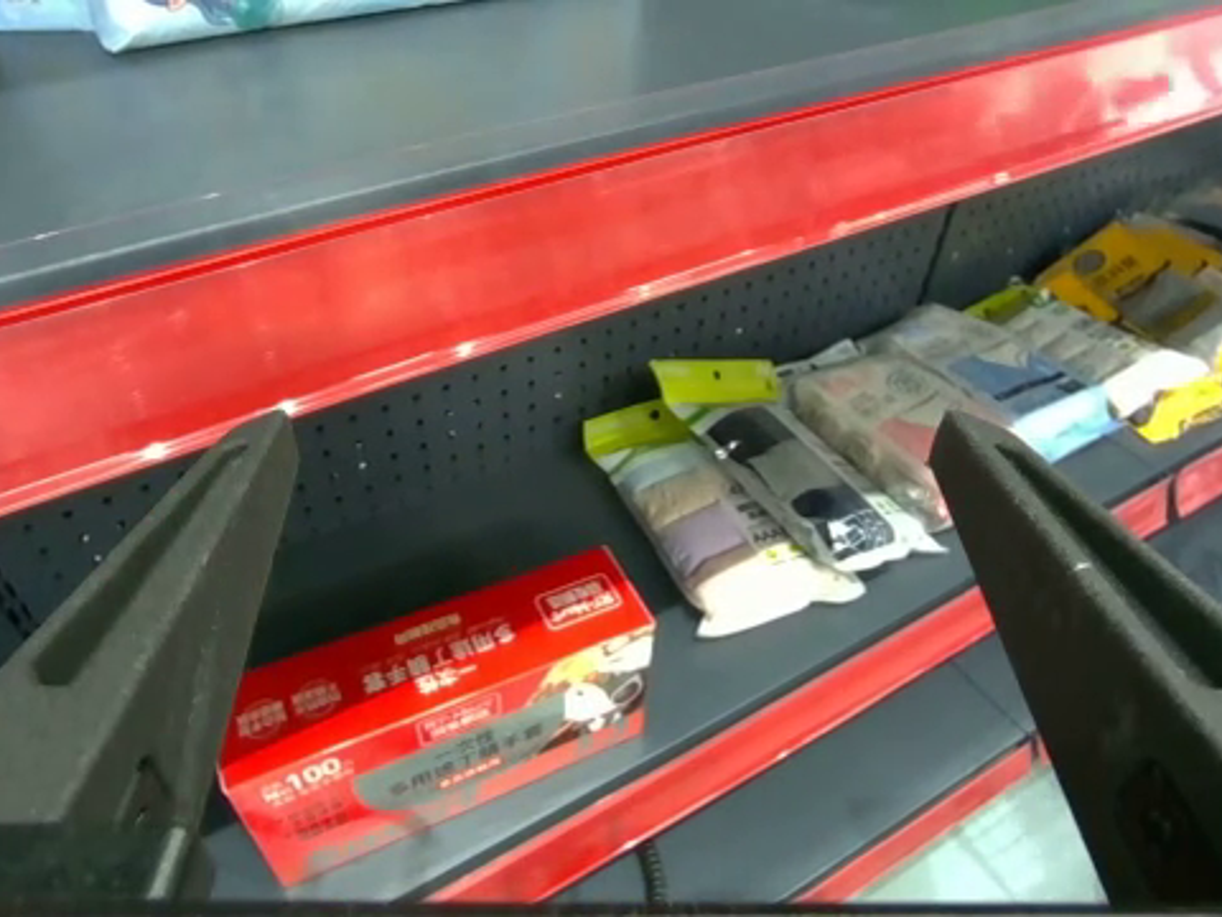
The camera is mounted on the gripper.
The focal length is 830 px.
(1) How far does the red box near 431,711 extend at its longest (cm)? Reply in plain English.
Solution: I'd guess 24.2 cm.
